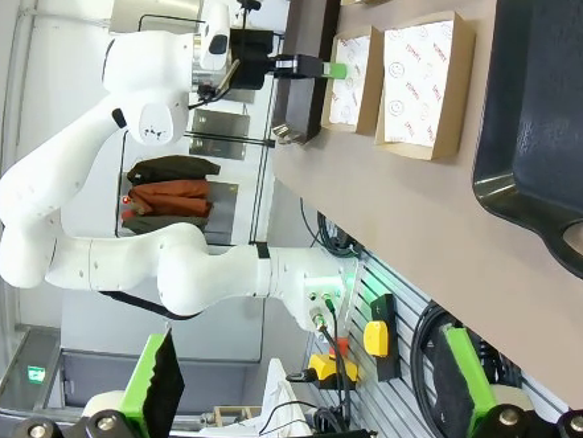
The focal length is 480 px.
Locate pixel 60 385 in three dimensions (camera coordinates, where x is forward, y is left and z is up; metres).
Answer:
(4.266, 2.336, -1.694)

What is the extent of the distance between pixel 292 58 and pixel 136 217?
362.2 cm

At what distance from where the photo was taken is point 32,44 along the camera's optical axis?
3.728 metres

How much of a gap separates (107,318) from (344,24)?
170.75 inches

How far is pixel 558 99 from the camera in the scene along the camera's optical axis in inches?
12.07

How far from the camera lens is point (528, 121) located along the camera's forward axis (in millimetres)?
341

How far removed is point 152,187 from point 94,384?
222.8cm

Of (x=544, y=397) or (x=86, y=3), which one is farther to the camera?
(x=86, y=3)

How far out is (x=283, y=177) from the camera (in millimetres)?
1058

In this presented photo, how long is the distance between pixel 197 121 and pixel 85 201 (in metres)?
1.262

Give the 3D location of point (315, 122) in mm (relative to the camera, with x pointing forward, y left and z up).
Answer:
(832, -42, 170)

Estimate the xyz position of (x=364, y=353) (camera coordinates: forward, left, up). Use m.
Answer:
(0.900, -0.140, -0.262)

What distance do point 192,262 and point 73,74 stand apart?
12.142ft

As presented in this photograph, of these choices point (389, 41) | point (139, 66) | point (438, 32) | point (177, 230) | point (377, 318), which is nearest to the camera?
point (438, 32)

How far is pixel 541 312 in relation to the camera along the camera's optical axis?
0.323m

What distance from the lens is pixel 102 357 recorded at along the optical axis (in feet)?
14.801

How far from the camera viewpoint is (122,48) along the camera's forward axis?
1.996 ft

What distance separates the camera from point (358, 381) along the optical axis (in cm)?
91.0

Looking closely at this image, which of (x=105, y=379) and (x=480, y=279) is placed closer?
(x=480, y=279)

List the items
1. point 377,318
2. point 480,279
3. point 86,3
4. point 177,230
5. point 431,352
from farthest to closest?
1. point 86,3
2. point 177,230
3. point 377,318
4. point 431,352
5. point 480,279

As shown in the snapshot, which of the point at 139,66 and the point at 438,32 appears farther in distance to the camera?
the point at 139,66

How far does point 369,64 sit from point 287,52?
1.663 ft

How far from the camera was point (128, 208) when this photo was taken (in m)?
4.027
